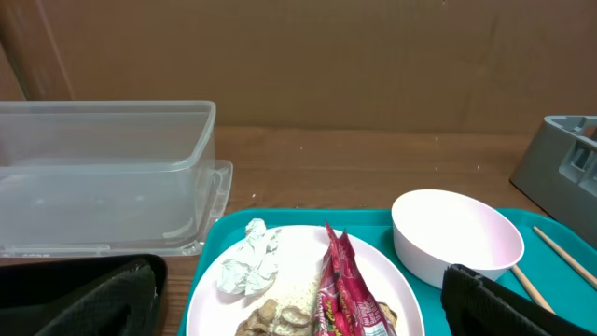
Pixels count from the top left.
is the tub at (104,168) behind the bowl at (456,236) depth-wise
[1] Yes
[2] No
2
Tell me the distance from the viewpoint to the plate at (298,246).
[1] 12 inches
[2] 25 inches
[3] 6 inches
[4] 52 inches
1
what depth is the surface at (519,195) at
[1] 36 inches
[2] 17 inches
2
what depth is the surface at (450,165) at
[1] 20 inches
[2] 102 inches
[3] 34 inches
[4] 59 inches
1
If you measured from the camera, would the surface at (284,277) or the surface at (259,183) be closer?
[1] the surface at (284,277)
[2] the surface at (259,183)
1
